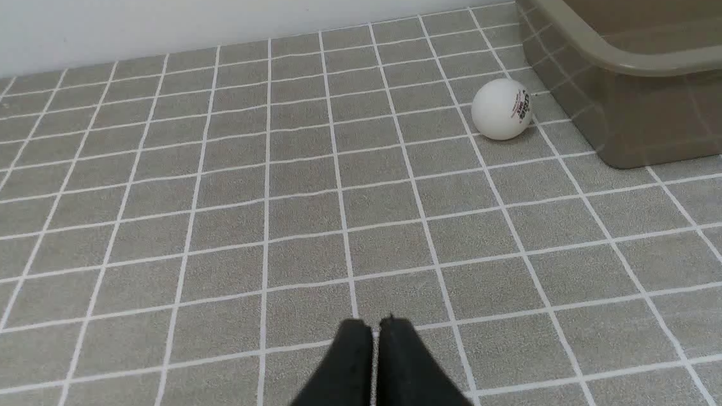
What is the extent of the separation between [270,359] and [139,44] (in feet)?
1.28

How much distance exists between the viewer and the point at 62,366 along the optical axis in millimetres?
285

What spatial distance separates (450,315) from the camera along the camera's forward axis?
0.29 m

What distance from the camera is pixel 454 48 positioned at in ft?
1.64

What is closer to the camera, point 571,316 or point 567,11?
point 571,316

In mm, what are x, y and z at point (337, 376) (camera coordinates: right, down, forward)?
(-4, 27, 89)

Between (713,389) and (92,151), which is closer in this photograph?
(713,389)

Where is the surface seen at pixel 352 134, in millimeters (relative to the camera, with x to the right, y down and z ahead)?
(-6, -49, 416)

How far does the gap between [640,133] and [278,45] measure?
1.081ft

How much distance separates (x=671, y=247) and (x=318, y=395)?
279mm

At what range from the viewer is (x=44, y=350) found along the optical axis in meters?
0.29

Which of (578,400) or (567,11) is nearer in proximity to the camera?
(578,400)

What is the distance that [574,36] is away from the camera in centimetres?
30.0

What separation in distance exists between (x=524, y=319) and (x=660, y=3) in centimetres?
34.8

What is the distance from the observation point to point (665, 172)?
1.151 ft

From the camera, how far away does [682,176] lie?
346 mm

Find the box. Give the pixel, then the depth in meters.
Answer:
(627, 64), 0.284 meters

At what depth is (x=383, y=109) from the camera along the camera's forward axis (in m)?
0.44
